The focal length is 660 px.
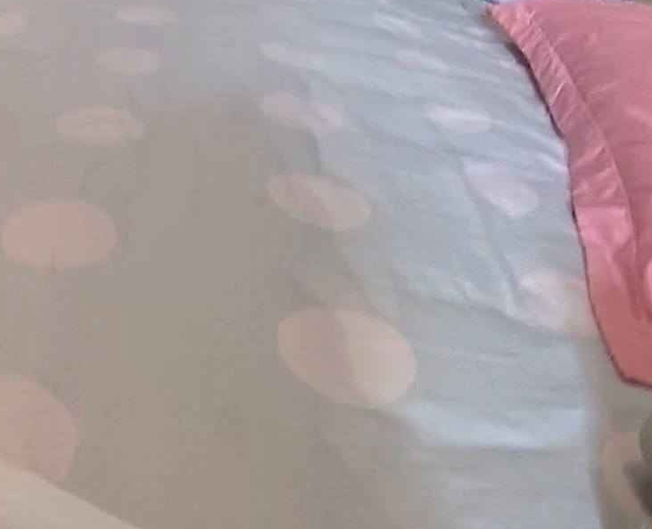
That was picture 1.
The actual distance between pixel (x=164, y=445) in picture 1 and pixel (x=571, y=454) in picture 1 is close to 201 mm.
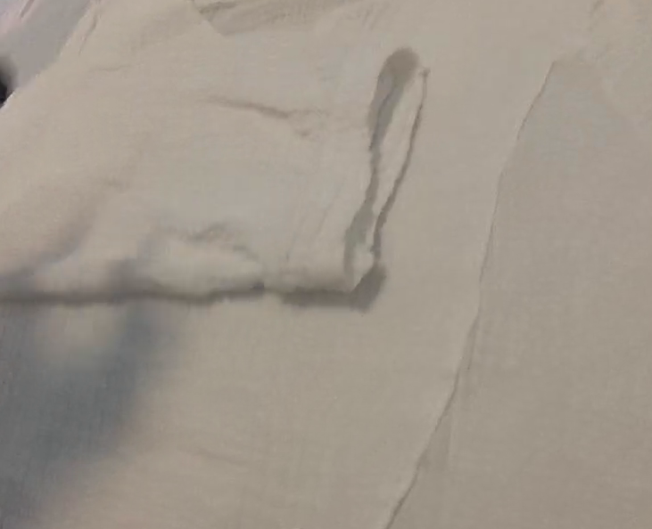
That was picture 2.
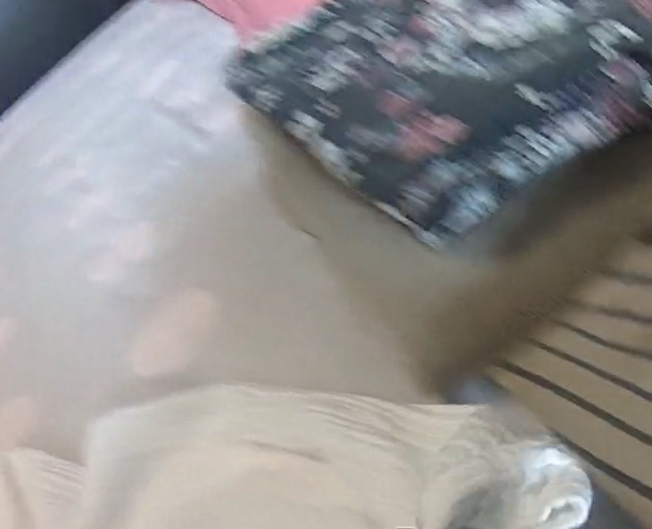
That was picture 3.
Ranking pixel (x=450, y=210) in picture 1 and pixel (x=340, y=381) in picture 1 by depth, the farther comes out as pixel (x=450, y=210) in picture 1.
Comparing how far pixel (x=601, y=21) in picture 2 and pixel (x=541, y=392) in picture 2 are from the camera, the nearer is pixel (x=541, y=392) in picture 2.
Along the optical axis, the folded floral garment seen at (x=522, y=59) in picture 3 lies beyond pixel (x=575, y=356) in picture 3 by 114 mm.
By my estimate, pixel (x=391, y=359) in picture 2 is 237 mm from the camera.
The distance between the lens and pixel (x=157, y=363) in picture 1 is 306 mm.
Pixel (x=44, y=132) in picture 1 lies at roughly 458 mm from the camera.
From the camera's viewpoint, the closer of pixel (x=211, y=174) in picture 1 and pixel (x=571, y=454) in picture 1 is pixel (x=571, y=454) in picture 1.
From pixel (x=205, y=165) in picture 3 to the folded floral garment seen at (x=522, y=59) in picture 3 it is 367 mm.
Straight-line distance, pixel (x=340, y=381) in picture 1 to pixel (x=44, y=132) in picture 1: 300 mm.
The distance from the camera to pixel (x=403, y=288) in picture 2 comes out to 251 mm.
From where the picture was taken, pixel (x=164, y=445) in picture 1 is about 269 mm away.
